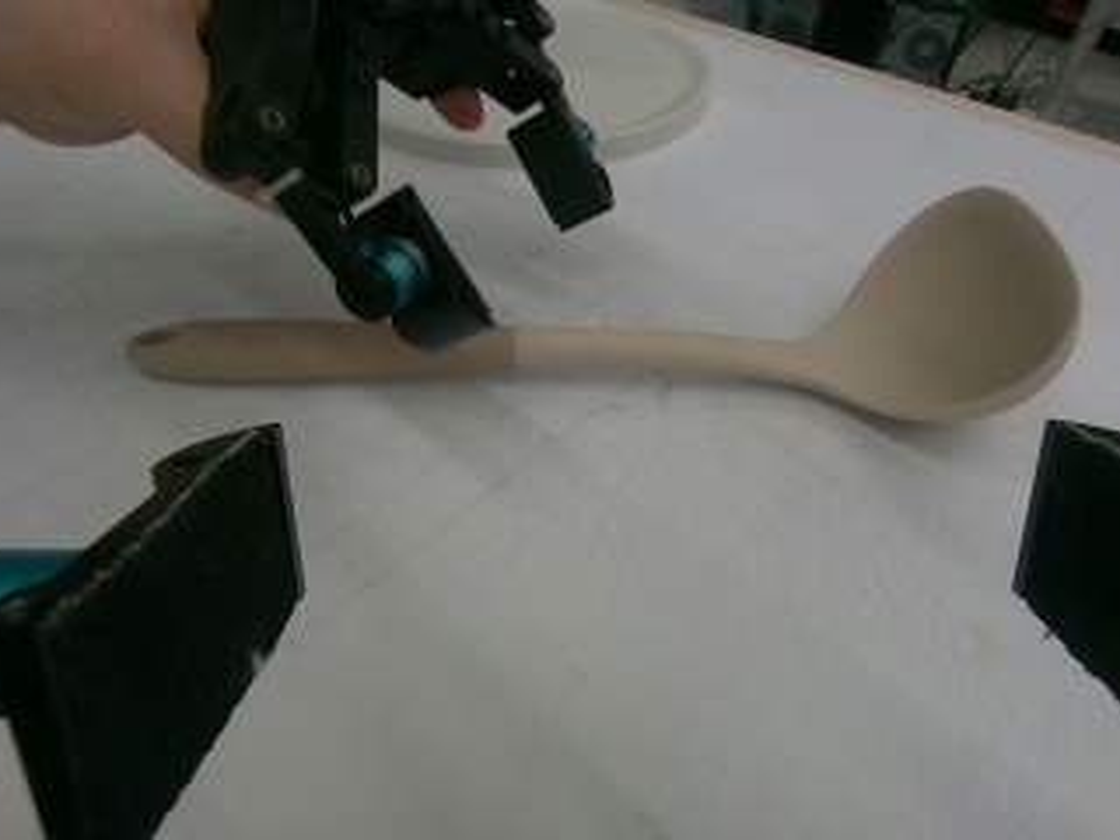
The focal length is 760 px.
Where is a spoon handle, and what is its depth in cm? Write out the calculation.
Pixel: (201, 351)
Edge pixels: (127, 350), (782, 350)
Span in the image = 782 - 127 = 655 px
Actual span ≈ 21.4 cm
Depth = focal length × actual span / span in the image = 760 × 21.4 / 655 = 24.8 cm
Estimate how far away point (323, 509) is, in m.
0.215
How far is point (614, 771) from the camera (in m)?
0.165
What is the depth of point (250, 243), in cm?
31.3
